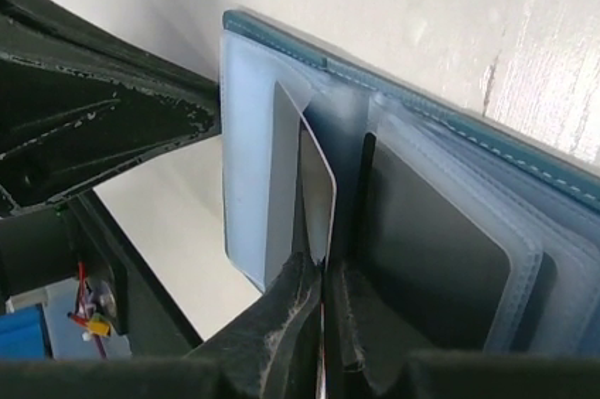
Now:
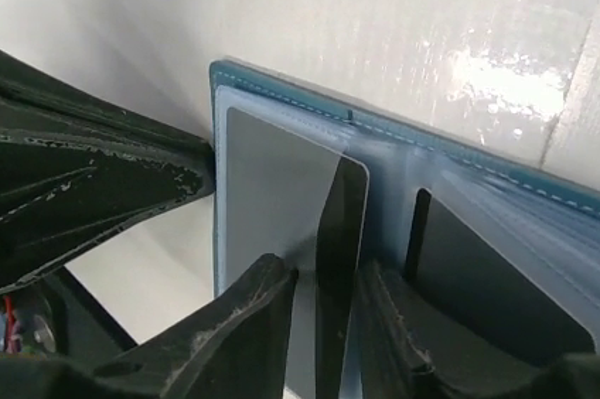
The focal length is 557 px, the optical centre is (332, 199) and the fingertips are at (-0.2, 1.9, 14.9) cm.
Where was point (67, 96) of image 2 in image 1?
[97, 37]
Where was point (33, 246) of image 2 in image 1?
[64, 173]
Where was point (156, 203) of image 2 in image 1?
[171, 138]
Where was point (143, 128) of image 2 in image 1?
[162, 68]
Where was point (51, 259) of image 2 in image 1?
[78, 183]
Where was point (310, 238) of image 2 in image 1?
[292, 175]
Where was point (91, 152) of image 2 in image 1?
[113, 84]
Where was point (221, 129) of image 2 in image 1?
[225, 72]
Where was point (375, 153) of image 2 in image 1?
[342, 99]
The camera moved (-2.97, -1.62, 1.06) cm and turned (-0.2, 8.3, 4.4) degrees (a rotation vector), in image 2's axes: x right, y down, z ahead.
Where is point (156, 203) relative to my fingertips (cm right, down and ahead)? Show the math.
Same point in image 1: (171, 138)
Lens distortion: small
Corrected for the turn = (171, 138) rotated by (0.2, -8.3, -4.4) degrees = (74, 149)
Parallax in x = 74 - 156 = -82 px
Pixels from centre = 74 - 332 = -258 px
Depth = (focal length * move right - pixels from centre * move ahead) / parallax = (557 * (-2.97) - (-258) * 1.06) / (-82) = (-1654.29 - (-273.48)) / (-82) = -1380.81 / (-82) = 16.8 cm
Right of the camera = (x - centre x) * depth / focal length = (156 - 332) * 16.8 / 557 = -5.3 cm
Down from the camera = (y - centre y) * depth / focal length = (203 - 199) * 16.8 / 557 = 0.1 cm
Offset = (right, down, depth) - fingertips = (-5.3, 0.1, 16.8) - (-0.2, 1.9, 14.9) = (-5.1, -1.8, 1.9) cm
Between the fingers? no
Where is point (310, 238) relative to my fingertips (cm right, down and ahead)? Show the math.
Same point in image 1: (292, 175)
Lens distortion: small
Corrected for the turn = (292, 175) rotated by (0.2, -8.3, -4.4) degrees = (208, 179)
Parallax in x = 208 - 310 = -102 px
Pixels from centre = 208 - 332 = -124 px
Depth = (focal length * move right - pixels from centre * move ahead) / parallax = (557 * (-2.97) - (-124) * 1.06) / (-102) = (-1654.29 - (-131.44)) / (-102) = -1522.85 / (-102) = 14.9 cm
Right of the camera = (x - centre x) * depth / focal length = (310 - 332) * 14.9 / 557 = -0.6 cm
Down from the camera = (y - centre y) * depth / focal length = (238 - 199) * 14.9 / 557 = 1.0 cm
Offset = (right, down, depth) - fingertips = (-0.6, 1.0, 14.9) - (-0.2, 1.9, 14.9) = (-0.4, -0.9, 0.0) cm
Between the fingers? maybe
